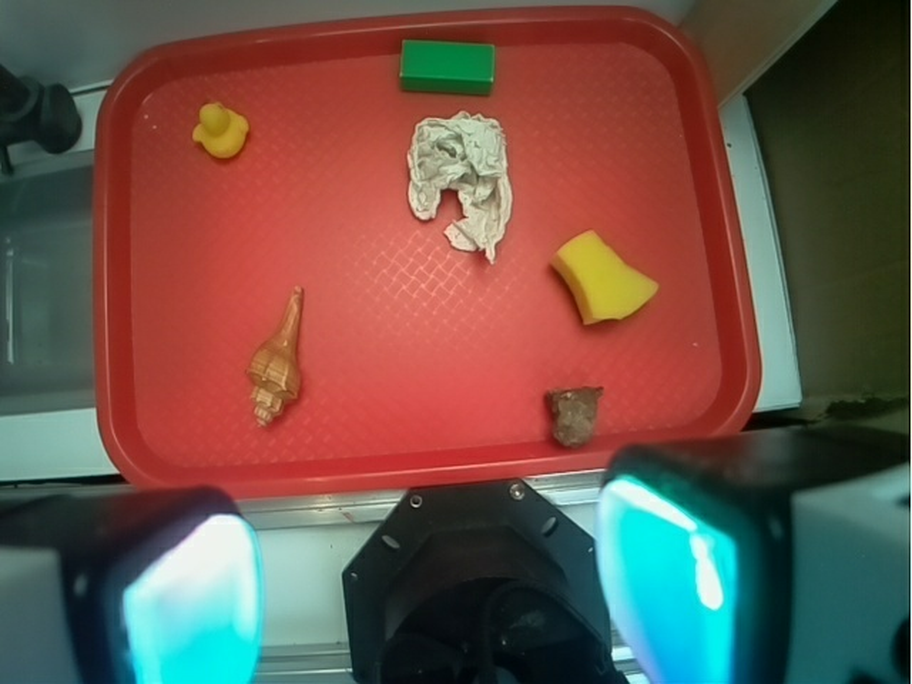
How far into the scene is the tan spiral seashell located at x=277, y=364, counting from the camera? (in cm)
28.8 centimetres

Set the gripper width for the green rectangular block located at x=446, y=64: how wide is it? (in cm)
3.5 centimetres

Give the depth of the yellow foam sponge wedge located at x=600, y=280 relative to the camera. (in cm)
29.6 centimetres

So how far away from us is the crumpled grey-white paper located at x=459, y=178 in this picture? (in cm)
30.9 centimetres

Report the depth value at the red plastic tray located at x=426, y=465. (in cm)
28.7 centimetres

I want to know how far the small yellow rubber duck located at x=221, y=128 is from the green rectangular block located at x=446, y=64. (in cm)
15.7 centimetres

